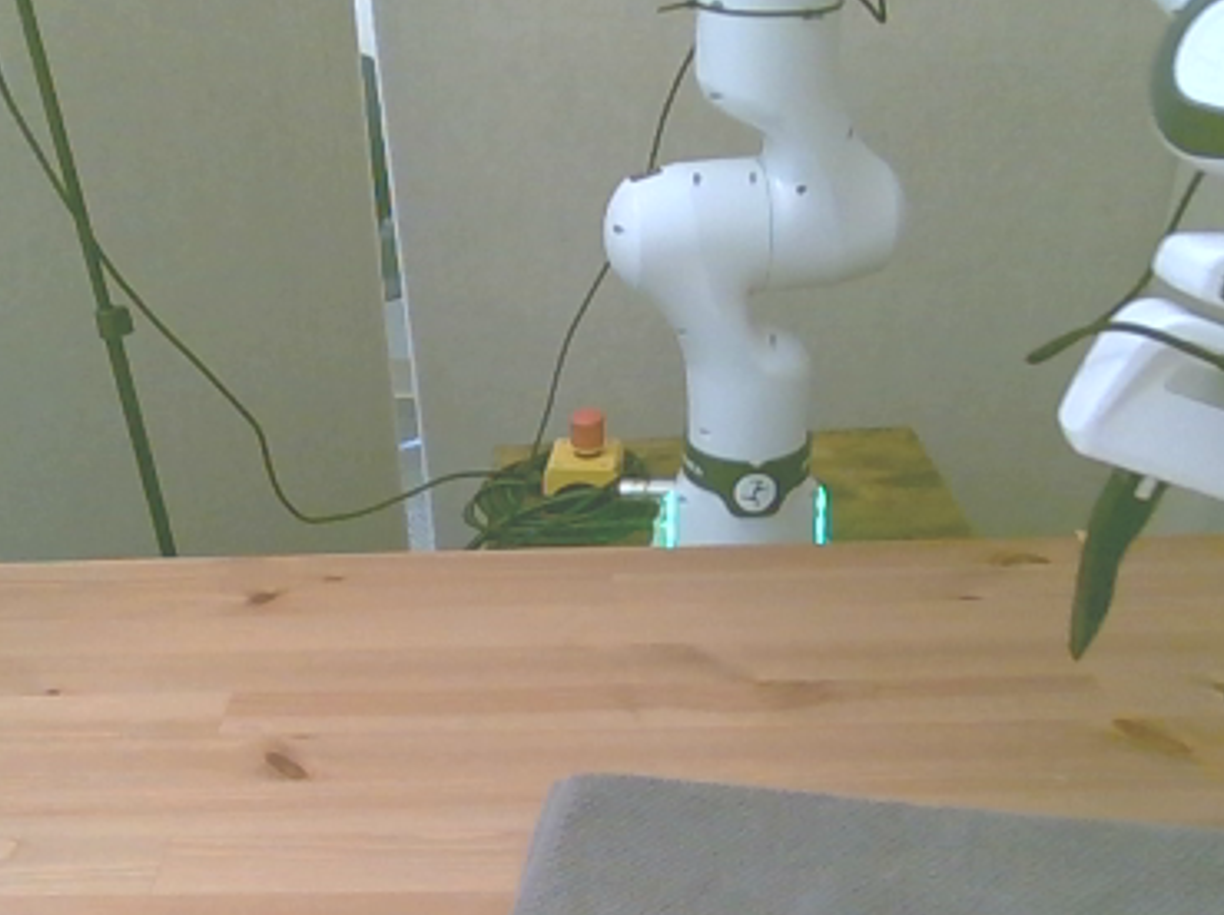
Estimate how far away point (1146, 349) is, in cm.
57.1
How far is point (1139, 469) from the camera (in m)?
0.606
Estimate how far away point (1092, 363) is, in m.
0.600
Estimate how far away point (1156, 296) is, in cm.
58.3
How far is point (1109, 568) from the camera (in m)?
0.628
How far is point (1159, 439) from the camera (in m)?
0.592
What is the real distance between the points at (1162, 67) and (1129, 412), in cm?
16.1
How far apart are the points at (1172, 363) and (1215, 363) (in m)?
0.019
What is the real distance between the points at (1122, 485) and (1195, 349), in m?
0.068
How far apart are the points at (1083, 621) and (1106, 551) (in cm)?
3.8
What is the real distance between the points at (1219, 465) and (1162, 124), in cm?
16.3
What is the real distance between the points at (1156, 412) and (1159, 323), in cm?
4.2
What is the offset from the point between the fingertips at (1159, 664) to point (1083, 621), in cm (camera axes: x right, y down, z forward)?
-4.4, -2.2, -1.3
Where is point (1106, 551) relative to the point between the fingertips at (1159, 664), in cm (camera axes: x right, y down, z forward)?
-4.0, -5.5, -3.1
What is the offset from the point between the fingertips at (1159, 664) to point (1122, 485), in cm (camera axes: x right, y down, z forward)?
-3.8, -8.5, -4.5
